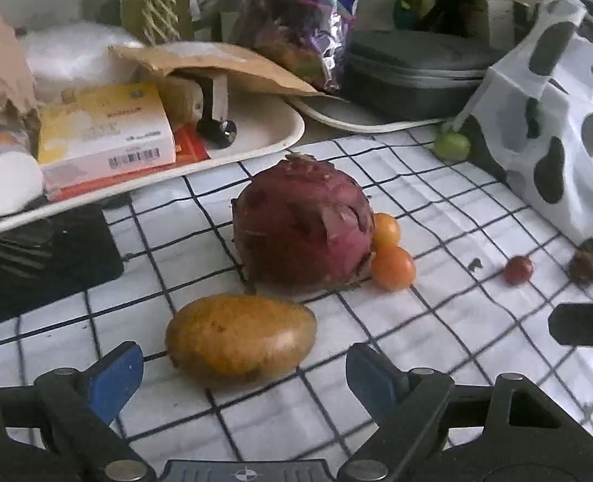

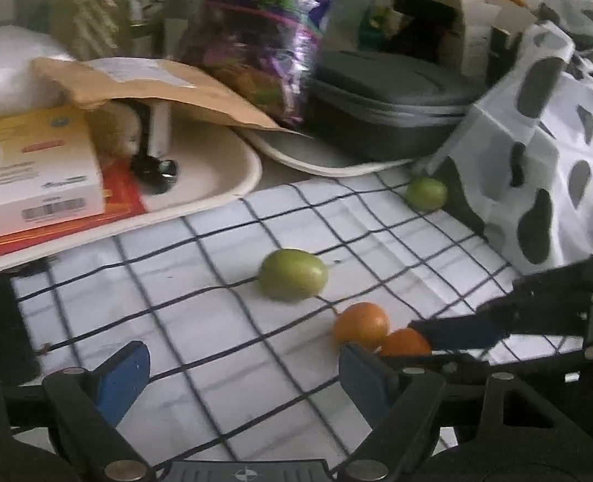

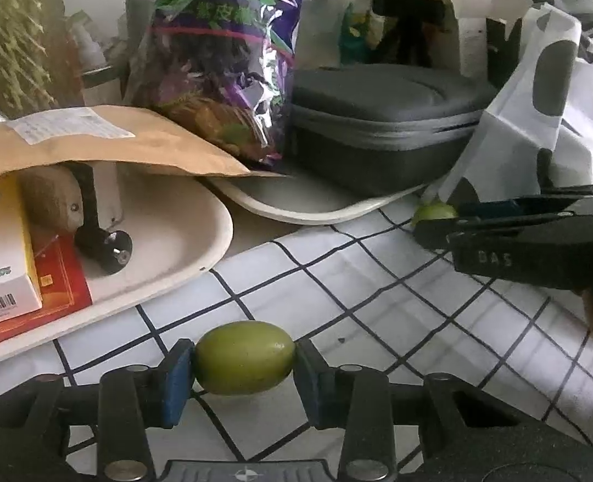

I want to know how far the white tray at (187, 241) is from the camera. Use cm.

23.9

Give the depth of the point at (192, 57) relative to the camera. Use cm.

25.7

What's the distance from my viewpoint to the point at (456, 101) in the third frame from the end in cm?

38.2

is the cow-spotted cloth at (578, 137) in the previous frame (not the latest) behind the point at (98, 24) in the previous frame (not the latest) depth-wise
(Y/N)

Y

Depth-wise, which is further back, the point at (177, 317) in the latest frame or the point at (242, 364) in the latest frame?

point at (177, 317) in the latest frame

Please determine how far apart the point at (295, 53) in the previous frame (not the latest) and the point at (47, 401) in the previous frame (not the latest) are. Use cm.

32.1

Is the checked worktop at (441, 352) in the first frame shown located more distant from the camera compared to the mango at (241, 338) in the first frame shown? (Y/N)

Y

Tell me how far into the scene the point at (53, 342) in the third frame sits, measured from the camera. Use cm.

17.2

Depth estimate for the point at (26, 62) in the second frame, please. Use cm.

24.4

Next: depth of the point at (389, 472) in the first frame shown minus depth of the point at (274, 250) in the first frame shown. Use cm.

-14.5

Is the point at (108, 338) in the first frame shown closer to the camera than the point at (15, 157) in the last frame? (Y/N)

N

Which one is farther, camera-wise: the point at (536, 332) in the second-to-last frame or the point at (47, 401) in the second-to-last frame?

point at (536, 332) in the second-to-last frame

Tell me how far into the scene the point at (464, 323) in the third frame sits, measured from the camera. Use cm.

22.1

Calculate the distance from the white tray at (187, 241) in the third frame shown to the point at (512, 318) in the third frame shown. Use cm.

20.7

